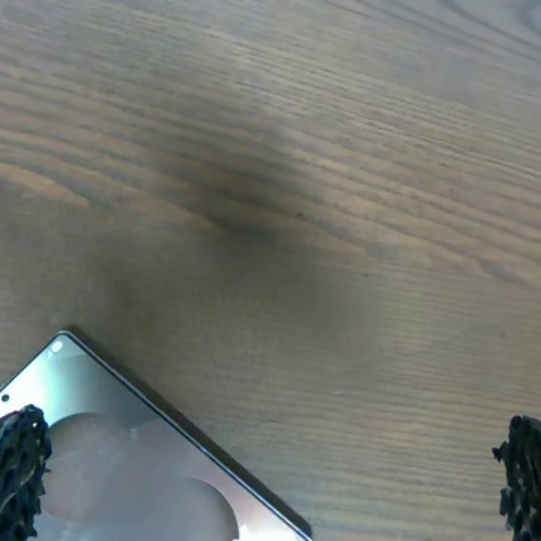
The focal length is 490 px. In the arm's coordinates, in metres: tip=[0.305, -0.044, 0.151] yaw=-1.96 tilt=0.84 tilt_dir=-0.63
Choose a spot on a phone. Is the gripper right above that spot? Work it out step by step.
Phone: pixel (143, 481)
Spot straight below the gripper: (200, 447)
Gap right in the picture ≈ -0.024 m
Gap up in the picture ≈ -0.014 m
Picture right, in the arm's axes = (cos(yaw), sin(yaw)) = (cos(-1.96), sin(-1.96)) = (-0.379, -0.925)
Picture up, in the arm's axes = (-sin(yaw), cos(yaw)) = (0.925, -0.379)
Move = gap right × picture right + gap up × picture up = -0.024 × (-0.379, -0.925) + (-0.014) × (0.925, -0.379) = (-0.004, 0.028) m
Goal = tip + move = (0.305, -0.044) + (-0.004, 0.028) = (0.301, -0.016) m
Distance to move = √((-0.004)² + 0.028²) = 0.028 m
Lined up (within 0.02 m)? 0.028 ≥ 0.02, so no
